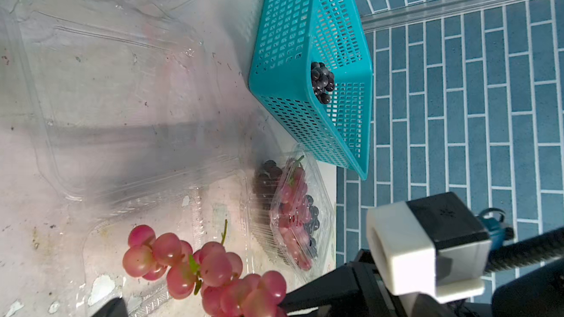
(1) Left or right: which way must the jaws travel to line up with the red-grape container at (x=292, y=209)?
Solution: Right.
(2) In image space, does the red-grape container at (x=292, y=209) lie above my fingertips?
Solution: Yes.
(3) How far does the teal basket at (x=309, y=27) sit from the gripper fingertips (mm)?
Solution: ~284 millimeters.
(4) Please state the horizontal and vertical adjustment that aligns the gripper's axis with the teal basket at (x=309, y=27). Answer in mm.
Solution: 43 millimeters right, then 42 millimeters up.
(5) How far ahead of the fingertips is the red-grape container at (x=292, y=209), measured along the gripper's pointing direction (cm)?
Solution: ~22.6 centimeters.
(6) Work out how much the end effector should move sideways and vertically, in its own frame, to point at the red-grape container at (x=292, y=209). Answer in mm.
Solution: 27 millimeters right, then 159 millimeters down.
